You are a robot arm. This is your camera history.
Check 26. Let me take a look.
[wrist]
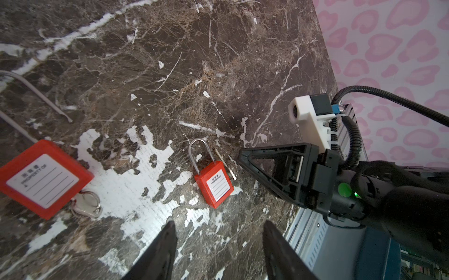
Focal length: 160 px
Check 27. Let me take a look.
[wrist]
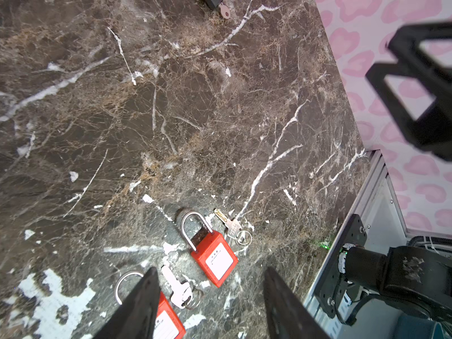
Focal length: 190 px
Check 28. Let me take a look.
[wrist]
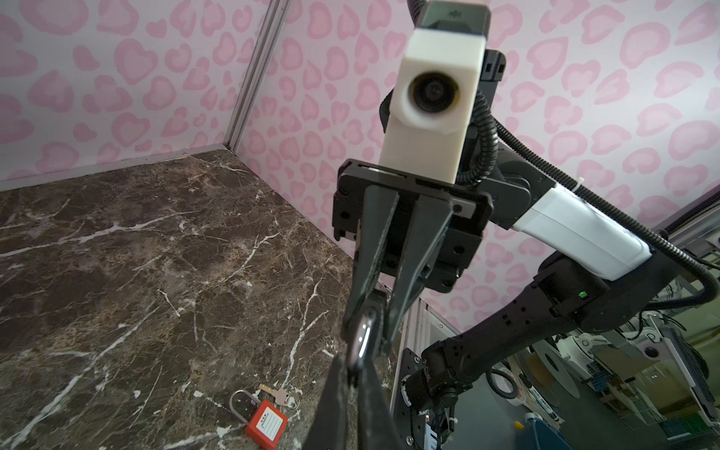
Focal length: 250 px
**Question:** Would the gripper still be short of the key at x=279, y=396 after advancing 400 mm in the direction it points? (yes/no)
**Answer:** No

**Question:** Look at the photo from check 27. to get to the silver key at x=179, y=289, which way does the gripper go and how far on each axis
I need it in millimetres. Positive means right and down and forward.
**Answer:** [-32, +121, +74]

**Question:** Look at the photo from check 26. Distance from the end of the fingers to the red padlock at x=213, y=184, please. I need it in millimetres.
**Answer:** 109

